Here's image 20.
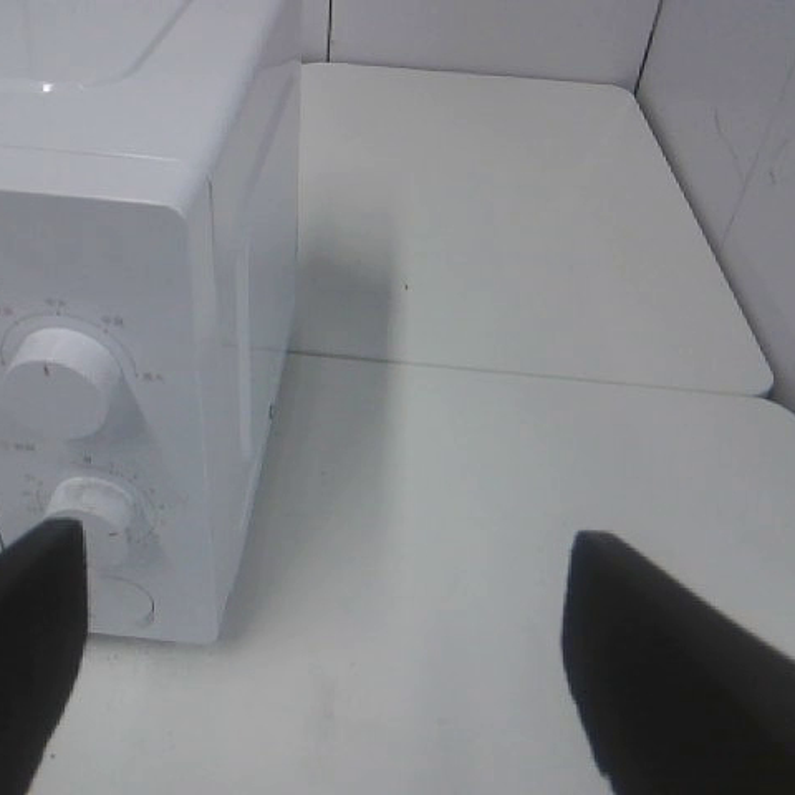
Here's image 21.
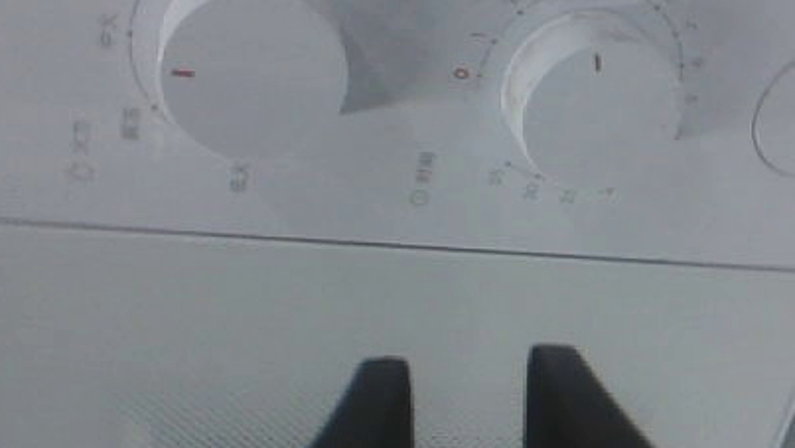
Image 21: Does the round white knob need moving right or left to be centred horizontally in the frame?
left
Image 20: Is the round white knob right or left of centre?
left
